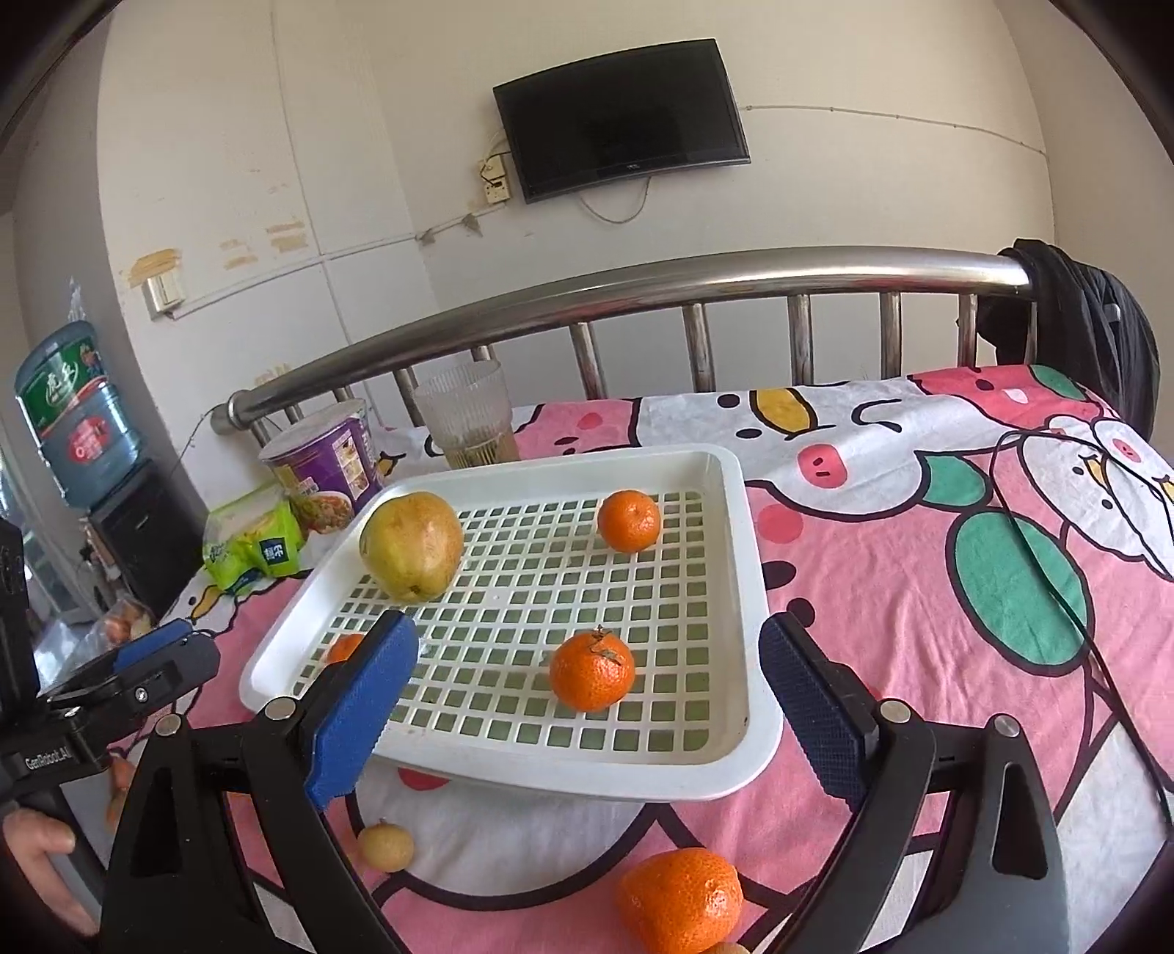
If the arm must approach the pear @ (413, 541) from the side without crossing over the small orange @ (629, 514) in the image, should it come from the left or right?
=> left
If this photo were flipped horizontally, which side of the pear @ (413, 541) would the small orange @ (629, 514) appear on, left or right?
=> left
